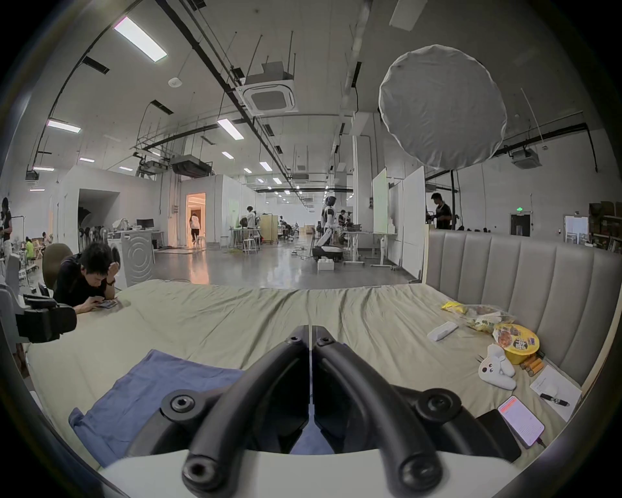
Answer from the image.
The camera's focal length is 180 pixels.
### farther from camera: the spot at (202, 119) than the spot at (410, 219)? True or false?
True

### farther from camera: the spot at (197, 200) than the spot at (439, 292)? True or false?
True

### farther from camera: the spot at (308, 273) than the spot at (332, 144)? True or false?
False

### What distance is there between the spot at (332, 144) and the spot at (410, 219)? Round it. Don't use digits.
Five hundred thirty-nine centimetres

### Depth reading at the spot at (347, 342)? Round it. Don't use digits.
Fifty-two centimetres

